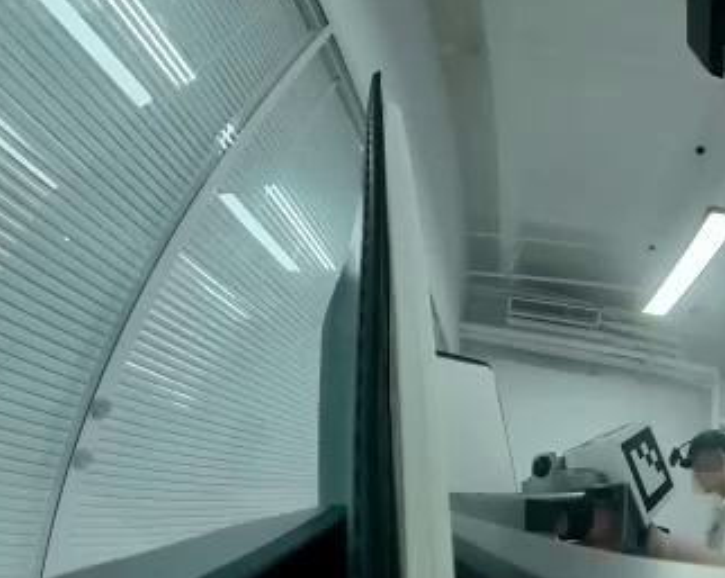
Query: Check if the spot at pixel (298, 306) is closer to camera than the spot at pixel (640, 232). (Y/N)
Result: Y
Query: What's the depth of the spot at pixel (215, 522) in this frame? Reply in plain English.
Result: The spot at pixel (215, 522) is at a depth of 0.839 m.
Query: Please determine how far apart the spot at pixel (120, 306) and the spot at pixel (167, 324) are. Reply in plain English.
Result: The distance from the spot at pixel (120, 306) to the spot at pixel (167, 324) is 0.128 m.
